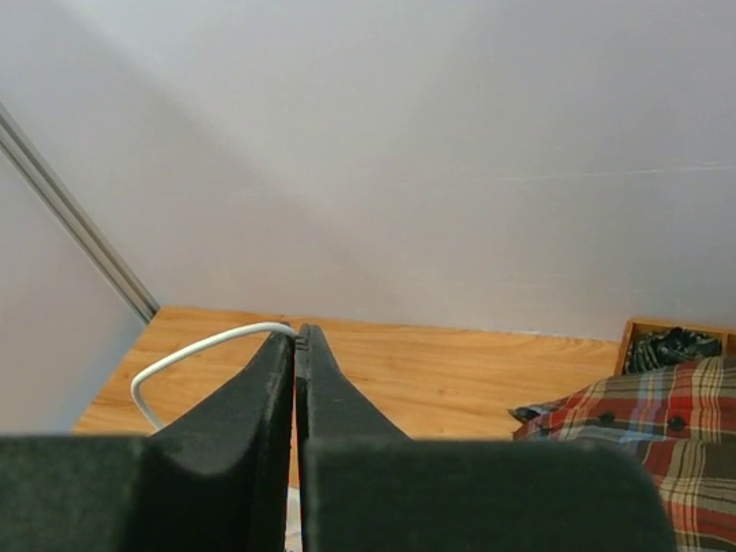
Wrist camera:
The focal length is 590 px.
How far from the camera would you say the spot at pixel (x=100, y=310) is (centimeters)?
Roughly 96.0 cm
From the camera, how far is the spot at pixel (x=259, y=145) (centimeters)?
Roughly 66.1 cm
How far away does the spot at pixel (x=547, y=397) sit from the point where this was shot (centimeters)?
Roughly 66.6 cm
